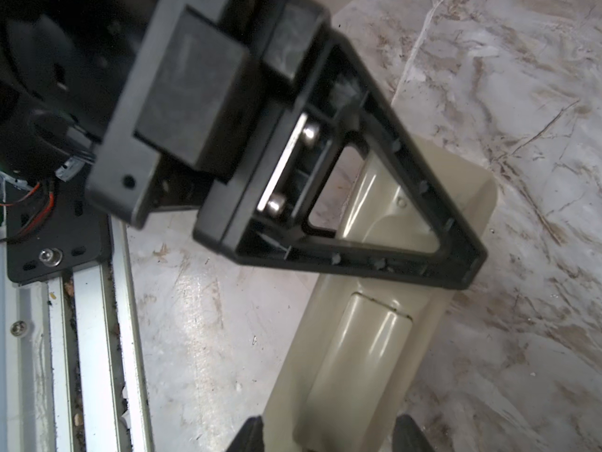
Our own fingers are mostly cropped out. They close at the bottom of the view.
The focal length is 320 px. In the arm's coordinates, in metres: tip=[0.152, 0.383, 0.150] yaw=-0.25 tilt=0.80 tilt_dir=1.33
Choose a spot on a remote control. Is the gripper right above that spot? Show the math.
Remote control: at (363, 364)
Going straight down, the gripper lands at: (326, 422)
Error right in the picture ~ 0.014 m
Error up in the picture ~ 0.019 m
Picture right, in the arm's axes = (cos(yaw), sin(yaw)) = (cos(-0.25), sin(-0.25)) = (0.969, -0.247)
Picture up, in the arm's axes = (-sin(yaw), cos(yaw)) = (0.247, 0.969)
Move = error right * picture right + error up * picture up = 0.014 * (0.969, -0.247) + 0.019 * (0.247, 0.969) = (0.018, 0.015) m
New position = tip + move = (0.152, 0.383) + (0.018, 0.015) = (0.170, 0.398) m
Distance to move = sqrt(0.018**2 + 0.015**2) = 0.023 m
Lined up (within 0.02 m)? 0.023 >= 0.02, so no
